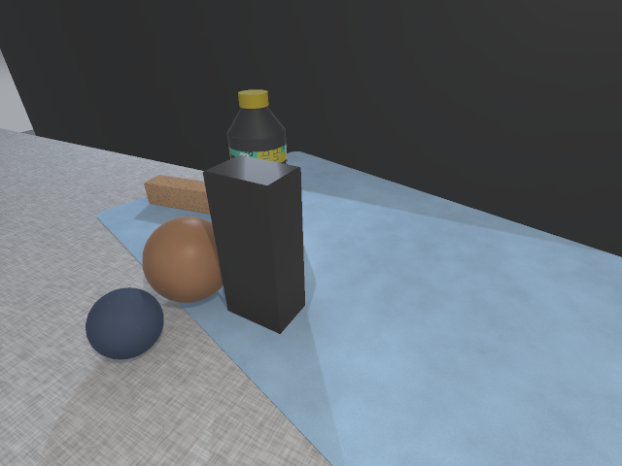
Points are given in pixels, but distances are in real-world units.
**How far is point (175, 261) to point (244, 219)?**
6.5 cm

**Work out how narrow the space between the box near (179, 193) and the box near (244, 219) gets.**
13.9 cm

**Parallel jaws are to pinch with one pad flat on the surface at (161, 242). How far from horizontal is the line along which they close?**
54°

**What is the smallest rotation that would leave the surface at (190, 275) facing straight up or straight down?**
77°

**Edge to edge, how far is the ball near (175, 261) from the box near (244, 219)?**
0.5 cm

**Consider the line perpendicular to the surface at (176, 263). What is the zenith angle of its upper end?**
61°

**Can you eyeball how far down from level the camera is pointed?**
31°

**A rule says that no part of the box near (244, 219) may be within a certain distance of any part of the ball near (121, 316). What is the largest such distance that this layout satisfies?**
4.4 cm

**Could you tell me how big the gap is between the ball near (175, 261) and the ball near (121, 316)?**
0.7 cm

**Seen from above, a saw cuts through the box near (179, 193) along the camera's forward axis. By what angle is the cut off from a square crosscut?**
20°

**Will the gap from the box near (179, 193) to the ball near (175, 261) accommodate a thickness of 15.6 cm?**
no

